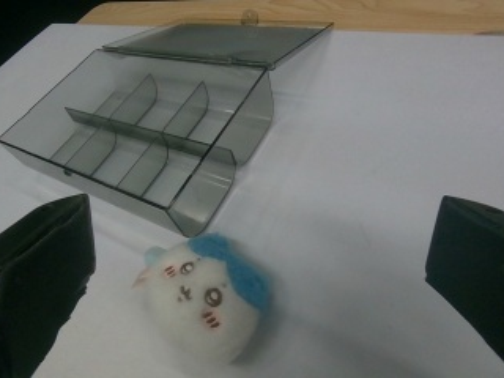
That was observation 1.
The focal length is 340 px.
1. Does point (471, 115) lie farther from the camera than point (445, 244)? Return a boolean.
true
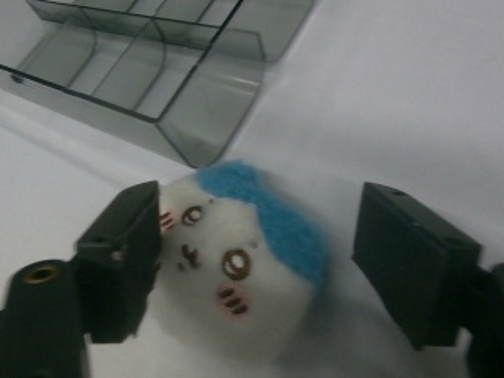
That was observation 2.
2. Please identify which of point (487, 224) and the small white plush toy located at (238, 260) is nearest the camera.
the small white plush toy located at (238, 260)
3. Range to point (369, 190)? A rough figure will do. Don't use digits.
nine centimetres
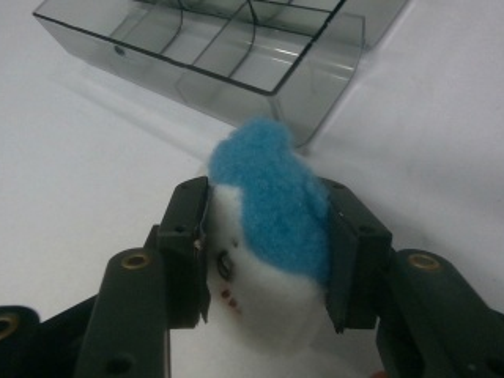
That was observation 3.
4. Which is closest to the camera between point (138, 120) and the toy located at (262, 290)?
the toy located at (262, 290)
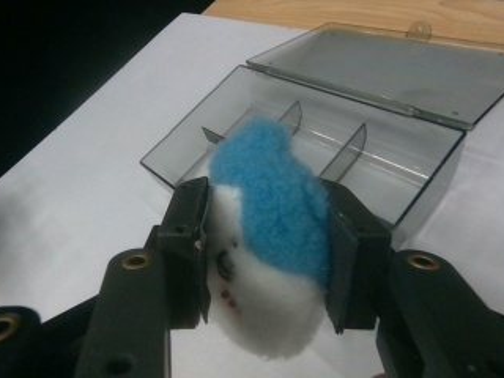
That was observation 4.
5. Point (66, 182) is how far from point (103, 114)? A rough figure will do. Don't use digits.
ten centimetres
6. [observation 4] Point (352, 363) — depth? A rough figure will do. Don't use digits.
nineteen centimetres
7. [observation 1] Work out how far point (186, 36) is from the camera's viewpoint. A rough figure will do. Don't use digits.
thirty-four centimetres
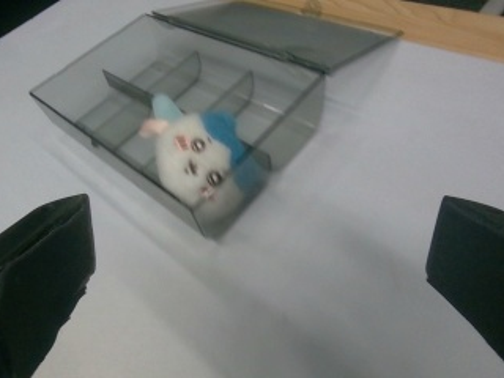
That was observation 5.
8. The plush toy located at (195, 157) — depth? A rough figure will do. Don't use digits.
nineteen centimetres
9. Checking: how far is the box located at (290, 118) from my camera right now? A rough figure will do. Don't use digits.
twenty centimetres
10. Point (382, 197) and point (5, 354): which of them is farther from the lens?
point (382, 197)
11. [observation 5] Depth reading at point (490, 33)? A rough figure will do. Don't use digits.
thirty-one centimetres
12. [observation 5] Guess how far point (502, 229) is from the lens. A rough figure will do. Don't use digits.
seven centimetres
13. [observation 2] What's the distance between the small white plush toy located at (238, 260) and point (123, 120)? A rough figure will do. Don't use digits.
seven centimetres
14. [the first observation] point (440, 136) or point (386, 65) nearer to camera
point (440, 136)
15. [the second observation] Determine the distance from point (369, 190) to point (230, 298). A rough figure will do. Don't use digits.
five centimetres
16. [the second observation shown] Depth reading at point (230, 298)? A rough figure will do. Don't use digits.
nine centimetres
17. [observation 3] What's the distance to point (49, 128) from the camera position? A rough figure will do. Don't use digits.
twenty-one centimetres
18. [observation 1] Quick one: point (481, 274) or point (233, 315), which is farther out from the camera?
point (233, 315)
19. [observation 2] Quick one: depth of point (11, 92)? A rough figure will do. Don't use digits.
twenty centimetres
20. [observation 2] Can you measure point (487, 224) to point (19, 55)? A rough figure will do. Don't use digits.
twenty-eight centimetres
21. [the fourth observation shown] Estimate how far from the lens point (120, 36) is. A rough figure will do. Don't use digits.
fifty-one centimetres
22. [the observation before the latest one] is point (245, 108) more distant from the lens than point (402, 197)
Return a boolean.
true
